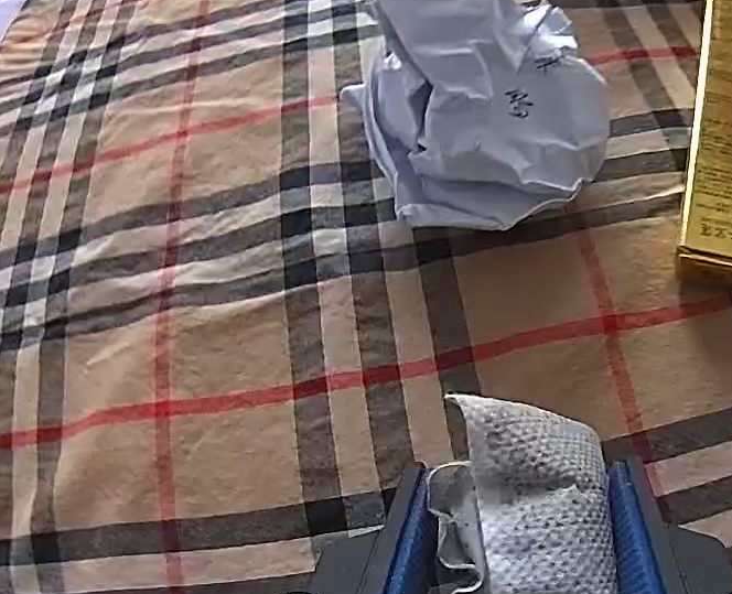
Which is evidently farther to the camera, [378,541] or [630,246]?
[630,246]

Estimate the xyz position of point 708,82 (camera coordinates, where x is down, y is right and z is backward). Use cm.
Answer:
(-5.9, 8.9, -15.8)

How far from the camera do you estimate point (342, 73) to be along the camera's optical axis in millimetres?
197

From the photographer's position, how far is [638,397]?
0.14m

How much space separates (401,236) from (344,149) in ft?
0.11

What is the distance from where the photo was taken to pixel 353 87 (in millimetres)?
177

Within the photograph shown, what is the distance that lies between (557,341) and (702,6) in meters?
0.14

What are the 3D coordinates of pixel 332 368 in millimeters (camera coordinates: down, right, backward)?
(16, -8, -151)

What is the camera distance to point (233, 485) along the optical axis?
142mm

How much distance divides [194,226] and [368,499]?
87 mm

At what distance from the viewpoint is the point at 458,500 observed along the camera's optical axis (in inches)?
4.72

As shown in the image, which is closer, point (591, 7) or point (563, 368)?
point (563, 368)

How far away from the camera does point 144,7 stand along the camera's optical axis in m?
0.24

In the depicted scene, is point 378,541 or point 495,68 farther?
point 495,68

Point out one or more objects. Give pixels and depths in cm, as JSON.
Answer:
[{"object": "plaid blanket", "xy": [175, 358], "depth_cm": 15.9}, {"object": "crumpled grey wipe", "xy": [546, 558], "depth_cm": 9.7}]

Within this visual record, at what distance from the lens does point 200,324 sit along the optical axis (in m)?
0.16

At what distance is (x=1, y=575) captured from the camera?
0.14m

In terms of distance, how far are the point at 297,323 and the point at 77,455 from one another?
2.51 inches
